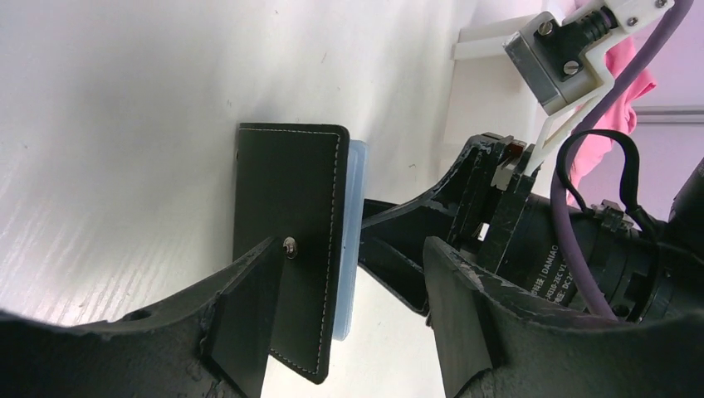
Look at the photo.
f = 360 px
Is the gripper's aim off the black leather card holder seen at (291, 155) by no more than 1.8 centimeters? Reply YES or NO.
NO
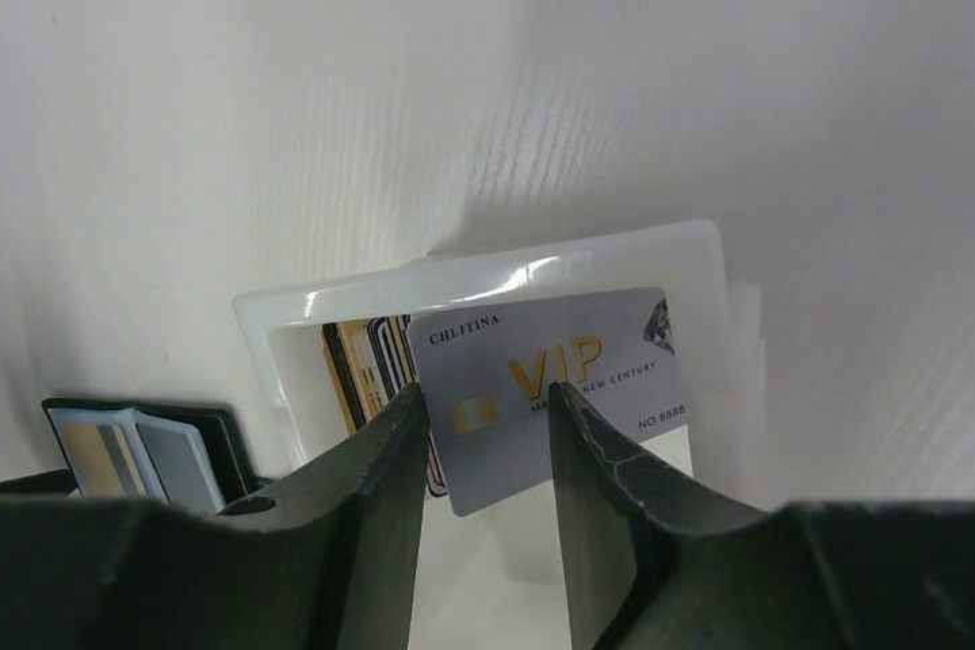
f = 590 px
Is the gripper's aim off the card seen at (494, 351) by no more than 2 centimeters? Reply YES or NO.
YES
